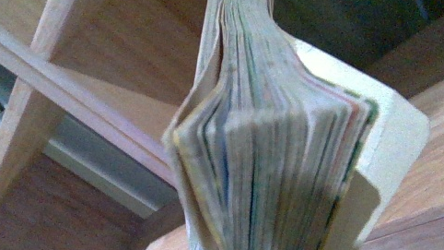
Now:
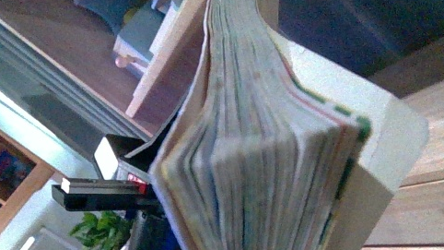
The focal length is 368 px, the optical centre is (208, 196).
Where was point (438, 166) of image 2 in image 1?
out of view
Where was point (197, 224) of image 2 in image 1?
moved
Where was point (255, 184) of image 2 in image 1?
moved
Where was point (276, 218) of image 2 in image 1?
moved
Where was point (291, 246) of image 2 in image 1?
moved
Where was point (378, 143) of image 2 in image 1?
moved
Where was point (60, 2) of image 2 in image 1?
out of view
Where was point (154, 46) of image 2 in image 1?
out of view
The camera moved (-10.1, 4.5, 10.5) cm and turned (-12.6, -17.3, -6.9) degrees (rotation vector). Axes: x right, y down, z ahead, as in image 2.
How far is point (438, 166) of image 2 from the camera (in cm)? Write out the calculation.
Match in image 1: out of view, so can't triangulate
Depth ≈ 42.8 cm
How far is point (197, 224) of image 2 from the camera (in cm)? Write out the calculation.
Match in image 1: it moved, so can't triangulate
Depth ≈ 6.3 cm
